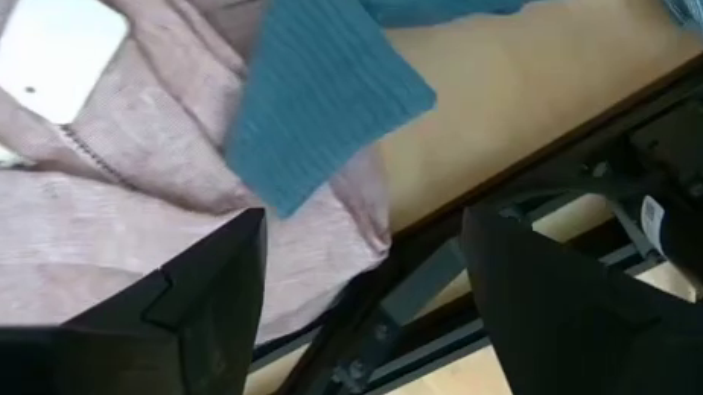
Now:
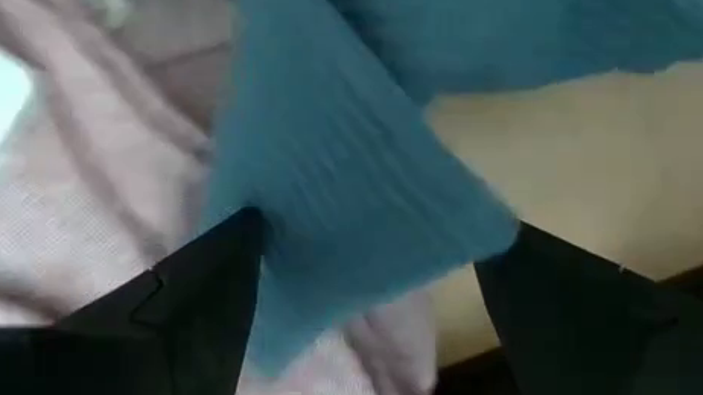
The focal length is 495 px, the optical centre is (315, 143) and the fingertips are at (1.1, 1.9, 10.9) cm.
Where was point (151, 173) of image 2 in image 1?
[204, 84]
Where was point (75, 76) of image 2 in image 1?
[158, 20]
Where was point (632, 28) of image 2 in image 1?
out of view
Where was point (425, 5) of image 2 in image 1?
out of view
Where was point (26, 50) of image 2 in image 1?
[125, 4]
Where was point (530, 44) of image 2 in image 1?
out of view
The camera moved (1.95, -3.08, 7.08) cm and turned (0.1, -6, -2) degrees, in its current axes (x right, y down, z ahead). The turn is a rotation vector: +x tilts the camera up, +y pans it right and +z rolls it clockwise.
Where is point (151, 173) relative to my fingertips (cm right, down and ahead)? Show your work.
Same point in image 1: (204, 84)
Lens distortion: small
With the camera's turn undone = (204, 84) rotated by (-0.1, 6, 2) degrees = (259, 83)
Shift in x = 259 - 151 = 108 px
Pixels from centre = 259 - 315 = -56 px
Depth = (focal length * move right - pixels from centre * move ahead) / shift = (495 * 1.95 - (-56) * 7.08) / 108 = (965.25 - (-396.48)) / 108 = 1361.73 / 108 = 12.6 cm
Right of the camera = (x - centre x) * depth / focal length = (151 - 315) * 12.6 / 495 = -4.2 cm
Down from the camera = (y - centre y) * depth / focal length = (173 - 143) * 12.6 / 495 = 0.8 cm
From the fingertips = (right, down, depth) - fingertips = (-4.2, 0.8, 12.6) - (1.1, 1.9, 10.9) = (-5.3, -1.1, 1.7) cm
Would the fingertips close on that exact spot? no
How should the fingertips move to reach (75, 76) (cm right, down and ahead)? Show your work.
Same point in image 1: (158, 20)
Lens distortion: small
With the camera's turn undone = (158, 20) rotated by (-0.1, 6, 2) degrees = (218, 20)
Shift in x = 218 - 75 = 143 px
Pixels from centre = 218 - 315 = -97 px
Depth = (focal length * move right - pixels from centre * move ahead) / shift = (495 * 1.95 - (-97) * 7.08) / 143 = (965.25 - (-686.76)) / 143 = 1652.01 / 143 = 11.6 cm
Right of the camera = (x - centre x) * depth / focal length = (75 - 315) * 11.6 / 495 = -5.6 cm
Down from the camera = (y - centre y) * depth / focal length = (76 - 143) * 11.6 / 495 = -1.6 cm
From the fingertips = (right, down, depth) - fingertips = (-5.6, -1.6, 11.6) - (1.1, 1.9, 10.9) = (-6.7, -3.5, 0.7) cm
Would the fingertips close on that exact spot? no
